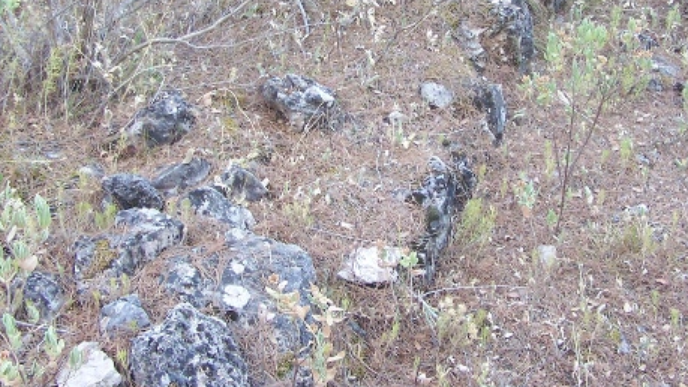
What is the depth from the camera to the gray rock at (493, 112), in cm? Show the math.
Edges: (483, 80), (499, 143)
Actual span parallel to the image plane ≈ 33.8 cm
Apparent span = √((499 - 483)² + (143 - 80)²) = 65 px
Focal length ≈ 860 px
Depth = focal length × actual span / apparent span = 860 × 33.8 / 65 = 447.2 cm
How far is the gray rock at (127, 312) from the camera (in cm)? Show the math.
Edges: (99, 321), (150, 321)
Actual span parallel to the image plane ≈ 16.5 cm
Apparent span = 150 - 99 = 51 px
Depth = focal length × actual span / apparent span = 860 × 16.5 / 51 = 278.2 cm
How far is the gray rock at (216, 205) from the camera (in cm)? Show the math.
Edges: (188, 192), (253, 225)
Actual span parallel to the image plane ≈ 28.8 cm
Apparent span = √((253 - 188)² + (225 - 192)²) = 73 px
Depth = focal length × actual span / apparent span = 860 × 28.8 / 73 = 339.3 cm
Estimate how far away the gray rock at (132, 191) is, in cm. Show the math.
Edges: (103, 193), (161, 193)
Actual span parallel to the image plane ≈ 22.0 cm
Apparent span = 161 - 103 = 58 px
Depth = focal length × actual span / apparent span = 860 × 22.0 / 58 = 326.2 cm
